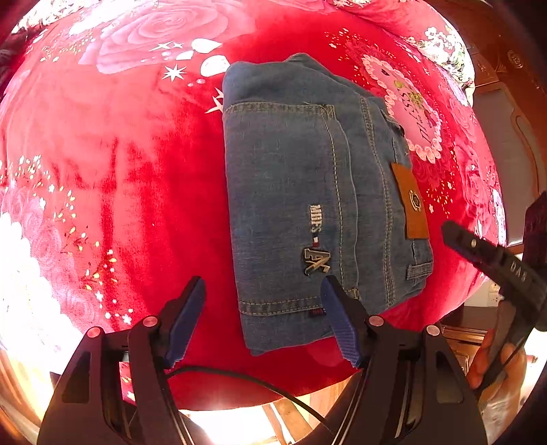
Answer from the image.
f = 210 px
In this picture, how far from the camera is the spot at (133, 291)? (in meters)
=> 0.126 meters
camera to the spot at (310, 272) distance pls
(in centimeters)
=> 12.8 centimeters
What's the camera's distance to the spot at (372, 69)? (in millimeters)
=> 245 millimeters
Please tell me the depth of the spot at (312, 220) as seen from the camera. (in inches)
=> 5.2 inches
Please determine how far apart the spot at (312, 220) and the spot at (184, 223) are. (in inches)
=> 3.5 inches
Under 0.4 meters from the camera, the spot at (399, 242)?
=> Yes
